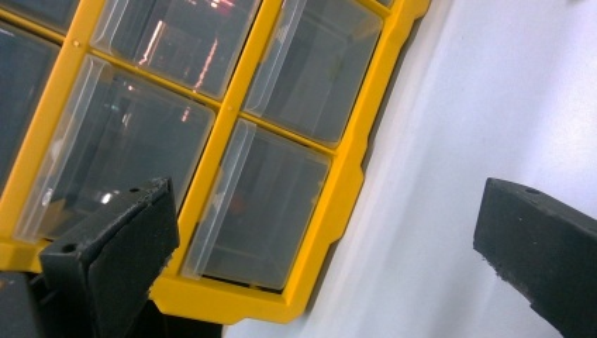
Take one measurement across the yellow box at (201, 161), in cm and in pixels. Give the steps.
Actual span ≈ 21.9 cm
Edge pixels: (16, 161), (361, 161)
Span in pixels = 361 - 16 = 345 px
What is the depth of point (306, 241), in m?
0.242
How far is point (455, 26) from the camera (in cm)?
20.9
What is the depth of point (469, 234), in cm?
14.9
